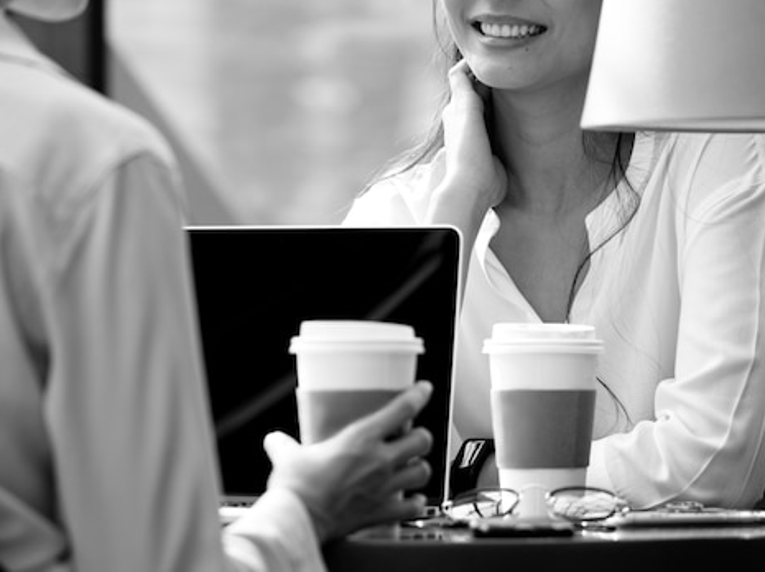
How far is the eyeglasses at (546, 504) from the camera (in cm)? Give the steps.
Edge pixels: (443, 506), (626, 504)
Physical size ≈ 14.1 cm
Size in the image = √((626 − 443)² + (506 − 504)²) = 183 px
Focal length ≈ 3210 px
Depth = focal length × physical size ÷ size in the image = 3210 × 14.1 ÷ 183 = 247.3 cm
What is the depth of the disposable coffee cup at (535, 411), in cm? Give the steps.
Edge pixels: (544, 323), (537, 502)
Physical size ≈ 13.9 cm
Size in the image = √((544 − 537)² + (502 − 323)²) = 179 px
Depth = focal length × physical size ÷ size in the image = 3210 × 13.9 ÷ 179 = 249.3 cm
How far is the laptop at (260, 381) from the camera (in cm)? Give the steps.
Edge pixels: (249, 228), (249, 502)
Physical size ≈ 22.2 cm
Size in the image = 502 − 228 = 274 px
Depth = focal length × physical size ÷ size in the image = 3210 × 22.2 ÷ 274 = 260.1 cm
